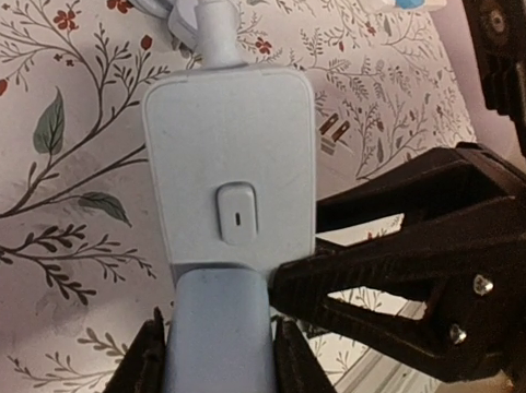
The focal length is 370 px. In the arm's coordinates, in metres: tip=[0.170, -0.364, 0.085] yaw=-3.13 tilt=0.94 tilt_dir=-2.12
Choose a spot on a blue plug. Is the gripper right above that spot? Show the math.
Blue plug: pixel (217, 329)
Spot straight below the gripper: (118, 306)
Offset right in the image: about -0.010 m, ignoring height (the point only appears right of the landing spot because of the viewpoint)
Offset up in the image: about 0.005 m, ignoring height (the point only appears below the landing spot because of the viewpoint)
Image right, in the arm's axes = (cos(yaw), sin(yaw)) = (cos(-3.13), sin(-3.13)) = (-1.000, -0.012)
Image up, in the arm's axes = (-sin(yaw), cos(yaw)) = (0.012, -1.000)
Move = offset right * image right + offset up * image up = -0.010 * (-1.000, -0.012) + 0.005 * (0.012, -1.000) = (0.010, -0.005) m
New position = tip + move = (0.170, -0.364) + (0.010, -0.005) = (0.180, -0.369) m
Length of the move = sqrt(0.010^2 + (-0.005)^2) = 0.011 m
Lined up (within 0.02 m)? 0.011 < 0.02, so yes
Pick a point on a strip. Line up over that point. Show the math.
Strip: pixel (228, 143)
Spot straight below the gripper: (118, 306)
Offset right in the image: about -0.009 m, ignoring height (the point only appears right of the landing spot because of the viewpoint)
Offset up in the image: about 0.050 m
Image right, in the arm's axes = (cos(yaw), sin(yaw)) = (cos(-3.13), sin(-3.13)) = (-1.000, -0.012)
Image up, in the arm's axes = (-sin(yaw), cos(yaw)) = (0.012, -1.000)
Move = offset right * image right + offset up * image up = -0.009 * (-1.000, -0.012) + 0.050 * (0.012, -1.000) = (0.010, -0.050) m
New position = tip + move = (0.170, -0.364) + (0.010, -0.050) = (0.180, -0.414) m
Length of the move = sqrt(0.010^2 + (-0.050)^2) = 0.051 m
Lined up already (within 0.02 m)? 0.051 >= 0.02, so no
